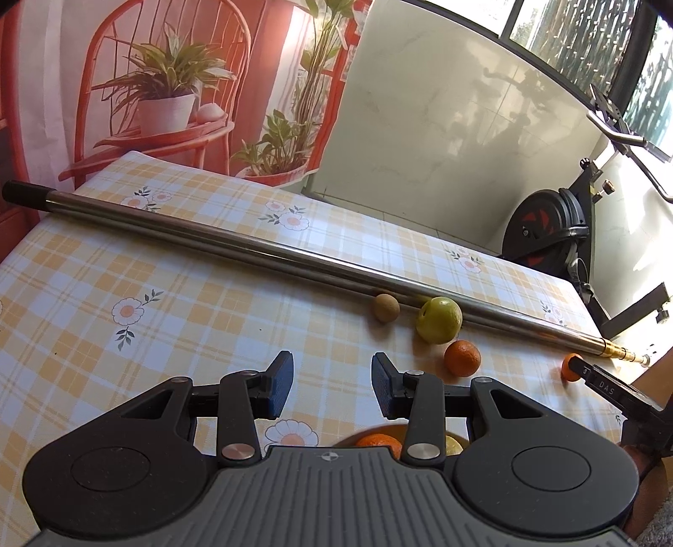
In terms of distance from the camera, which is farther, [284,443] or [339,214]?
[339,214]

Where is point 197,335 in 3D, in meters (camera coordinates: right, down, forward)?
(-0.110, 0.042, 0.242)

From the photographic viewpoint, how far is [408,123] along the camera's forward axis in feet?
3.875

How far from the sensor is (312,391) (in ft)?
0.780

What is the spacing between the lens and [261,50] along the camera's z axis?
600 millimetres

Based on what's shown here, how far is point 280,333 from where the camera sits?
10.62 inches

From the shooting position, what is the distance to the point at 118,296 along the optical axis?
24.0cm

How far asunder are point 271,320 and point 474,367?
0.196 metres

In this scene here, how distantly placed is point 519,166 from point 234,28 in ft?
4.459

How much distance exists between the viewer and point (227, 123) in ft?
2.261

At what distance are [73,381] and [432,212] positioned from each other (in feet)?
5.015

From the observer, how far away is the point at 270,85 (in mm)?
717

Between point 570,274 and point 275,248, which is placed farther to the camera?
point 570,274

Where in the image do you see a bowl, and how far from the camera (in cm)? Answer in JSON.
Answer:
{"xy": [393, 429], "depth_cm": 20.1}

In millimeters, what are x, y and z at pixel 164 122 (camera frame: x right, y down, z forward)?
(-346, -337, 527)

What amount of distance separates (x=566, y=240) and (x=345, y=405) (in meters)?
1.145

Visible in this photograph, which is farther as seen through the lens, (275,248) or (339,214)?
(339,214)

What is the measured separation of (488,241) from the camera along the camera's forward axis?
1.542 m
